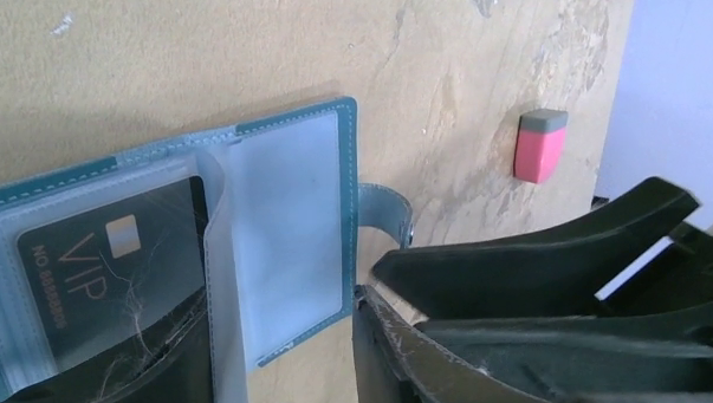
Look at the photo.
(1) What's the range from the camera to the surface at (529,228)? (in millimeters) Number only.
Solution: 467
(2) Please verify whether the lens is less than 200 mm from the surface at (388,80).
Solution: no
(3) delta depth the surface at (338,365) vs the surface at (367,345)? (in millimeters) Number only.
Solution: 161
